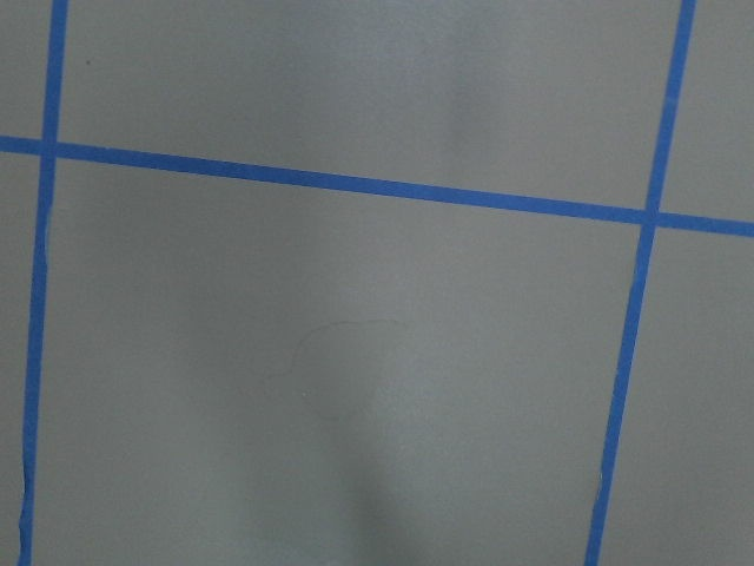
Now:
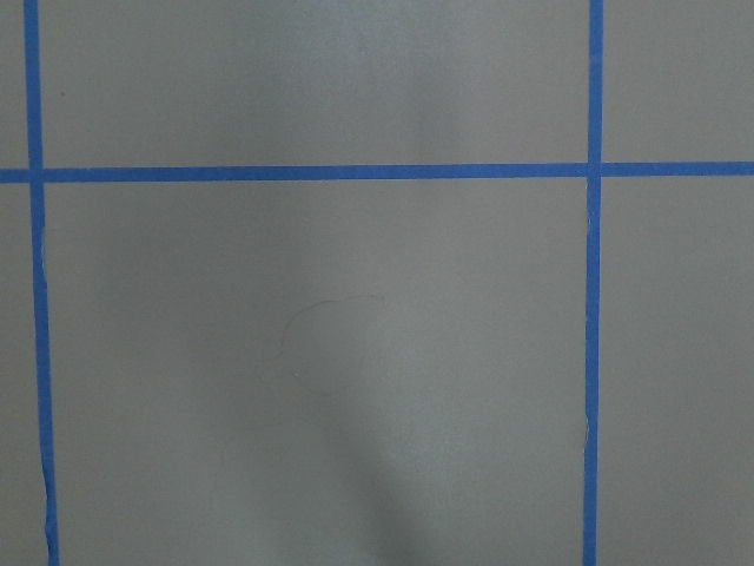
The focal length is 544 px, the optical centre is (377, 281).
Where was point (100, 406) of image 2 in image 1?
[92, 402]
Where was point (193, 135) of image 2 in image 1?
[224, 125]
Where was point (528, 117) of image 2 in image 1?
[587, 152]
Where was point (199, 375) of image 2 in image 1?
[201, 383]
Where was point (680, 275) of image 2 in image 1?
[721, 339]
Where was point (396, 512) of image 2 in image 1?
[390, 547]
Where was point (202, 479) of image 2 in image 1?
[192, 490]
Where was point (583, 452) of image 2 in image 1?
[592, 509]
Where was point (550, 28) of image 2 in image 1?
[625, 59]
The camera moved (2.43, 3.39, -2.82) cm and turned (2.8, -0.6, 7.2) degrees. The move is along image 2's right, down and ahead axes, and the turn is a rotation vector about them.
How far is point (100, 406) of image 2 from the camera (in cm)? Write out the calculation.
In image 1: (92, 402)
Lens distortion: small
With the camera's turn undone = (92, 402) rotated by (-2.8, 0.6, -7.2) degrees = (115, 464)
Parallax in y = 464 − 406 = 58 px
Pixels from centre = 464 − 281 = 183 px
Depth = (focal length × move down − pixels from centre × move ahead) / parallax = (544 × 3.39 − 183 × (-2.82)) / 58 = (1844.16 − (-516.06)) / 58 = 2360.22 / 58 = 40.7 cm
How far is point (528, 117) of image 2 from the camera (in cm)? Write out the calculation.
In image 1: (587, 152)
Lens distortion: small
With the camera's turn undone = (587, 152) rotated by (-2.8, 0.6, -7.2) degrees = (575, 154)
Parallax in x = 575 − 528 = 47 px
Pixels from centre = 575 − 377 = 198 px
Depth = (focal length × move right − pixels from centre × move ahead) / parallax = (544 × 2.43 − 198 × (-2.82)) / 47 = (1321.92 − (-558.36)) / 47 = 1880.28 / 47 = 40.0 cm
